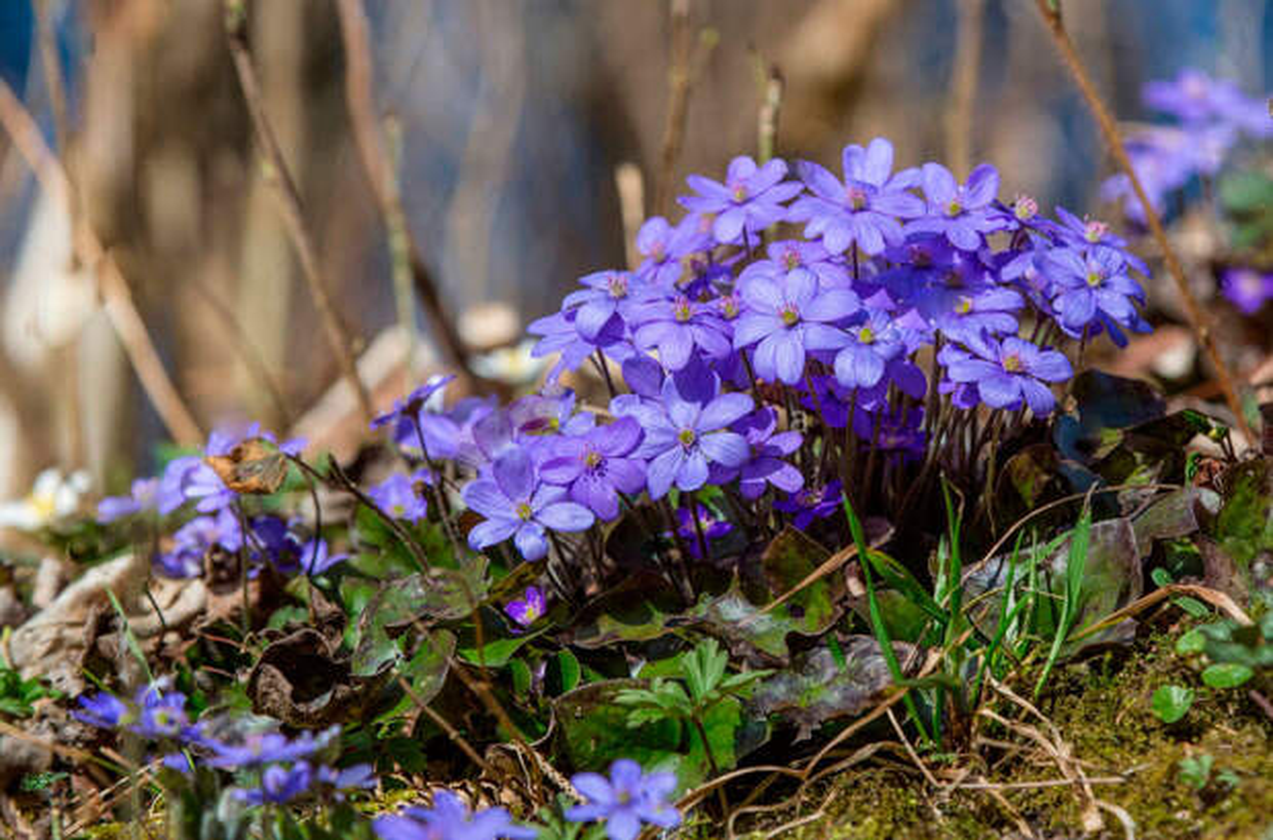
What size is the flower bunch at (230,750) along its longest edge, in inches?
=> 2.3 inches.
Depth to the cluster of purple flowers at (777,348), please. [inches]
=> 14.3 inches.
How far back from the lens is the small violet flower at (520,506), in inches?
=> 14.5 inches.
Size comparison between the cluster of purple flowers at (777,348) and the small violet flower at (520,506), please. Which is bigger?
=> The cluster of purple flowers.
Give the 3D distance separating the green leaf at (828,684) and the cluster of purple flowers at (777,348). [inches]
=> 2.7 inches.
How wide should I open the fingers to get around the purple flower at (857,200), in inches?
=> 1.1 inches.
